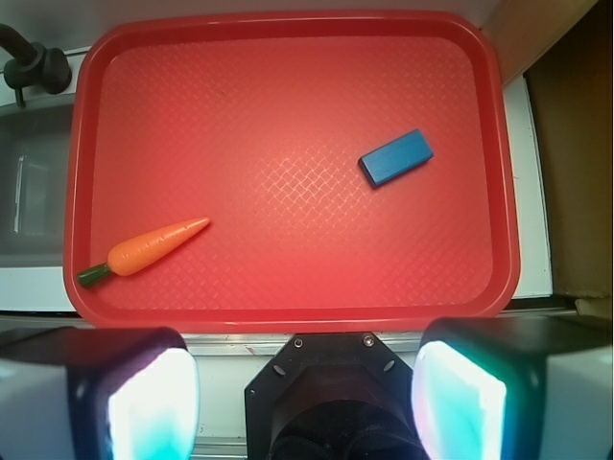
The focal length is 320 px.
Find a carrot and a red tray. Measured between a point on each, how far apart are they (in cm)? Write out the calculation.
Carrot: pixel (149, 249), depth ~ 27.9 cm
Red tray: pixel (289, 317), depth ~ 27.9 cm
Difference across the image ~ 13.8 cm
Depth difference = 27.9 - 27.9 = 0.0 cm
Distance = sqrt(difference across the image**2 + depth difference**2) = sqrt(13.8**2 + 0.0**2) = 13.8 cm
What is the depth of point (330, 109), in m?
0.303
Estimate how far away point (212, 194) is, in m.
0.300
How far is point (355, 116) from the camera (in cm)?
30.2
